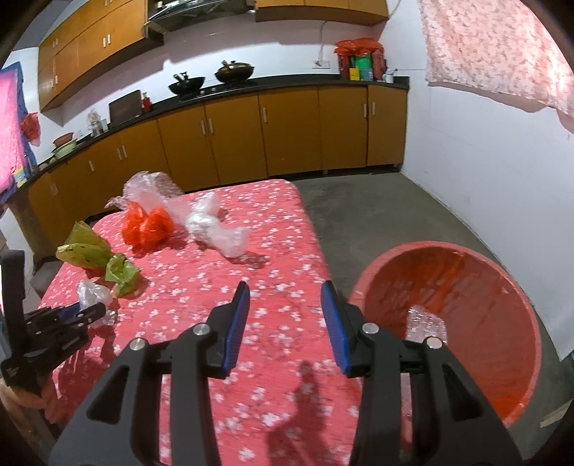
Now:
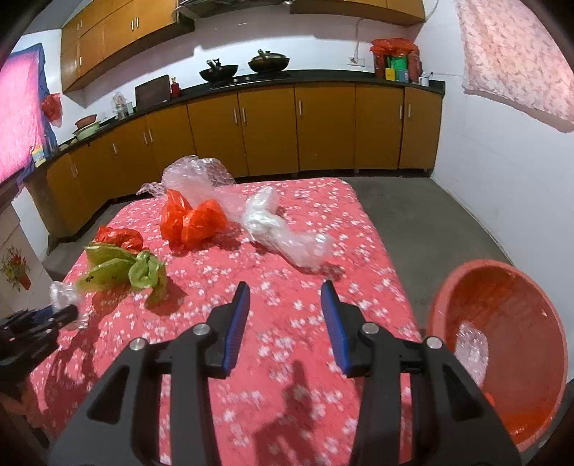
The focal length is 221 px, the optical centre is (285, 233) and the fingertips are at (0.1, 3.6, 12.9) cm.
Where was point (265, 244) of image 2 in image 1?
[204, 241]
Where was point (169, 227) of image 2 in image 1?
[129, 233]
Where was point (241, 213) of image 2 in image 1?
[186, 216]
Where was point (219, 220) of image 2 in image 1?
[167, 224]
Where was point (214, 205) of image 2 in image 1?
[161, 211]
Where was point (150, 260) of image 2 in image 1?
[125, 261]
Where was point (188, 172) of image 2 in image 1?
[142, 185]
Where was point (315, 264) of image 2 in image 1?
[241, 254]
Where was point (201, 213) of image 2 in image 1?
[152, 219]
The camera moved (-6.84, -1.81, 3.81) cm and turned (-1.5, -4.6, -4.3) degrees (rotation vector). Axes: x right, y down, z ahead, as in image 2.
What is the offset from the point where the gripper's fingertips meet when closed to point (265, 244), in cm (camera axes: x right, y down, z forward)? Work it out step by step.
In image 1: (204, 241)
Lens distortion: too large to triangulate
Estimated depth ~ 27.7 cm
Right of the camera = (x - centre x) * depth / focal length = (265 - 285) * 27.7 / 221 = -2.5 cm
Down from the camera = (y - centre y) * depth / focal length = (244 - 233) * 27.7 / 221 = 1.4 cm
From the fingertips = (right, down, depth) - fingertips = (-2.5, 1.4, 27.7) - (0.1, 3.6, 12.9) = (-2.6, -2.2, 14.8) cm
Between the fingers? no
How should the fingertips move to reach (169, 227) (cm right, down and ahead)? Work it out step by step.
In image 1: (129, 233)
Lens distortion: too large to triangulate
Estimated depth ~ 27.4 cm
Right of the camera ~ -16.0 cm
Down from the camera ~ -0.8 cm
From the fingertips = (right, down, depth) - fingertips = (-16.0, -0.8, 27.4) - (0.1, 3.6, 12.9) = (-16.1, -4.4, 14.5) cm
Between the fingers? no
